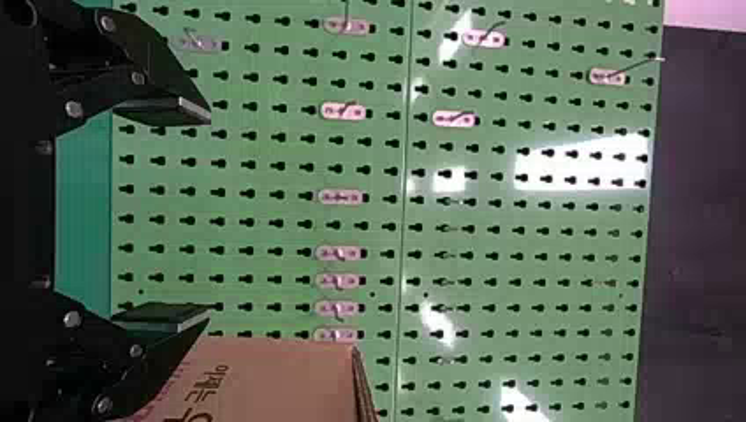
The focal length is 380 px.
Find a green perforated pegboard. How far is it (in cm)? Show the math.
Pixel: (495, 227)
Endpoints: (115, 211), (646, 211)
Span in the image = 646 - 115 = 531 px
True span ~ 97.3 cm
Depth = focal length * true span / span in the image = 380 * 97.3 / 531 = 69.6 cm
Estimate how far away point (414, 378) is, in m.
0.71
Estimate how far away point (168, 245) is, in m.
0.64
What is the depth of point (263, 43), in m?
0.64
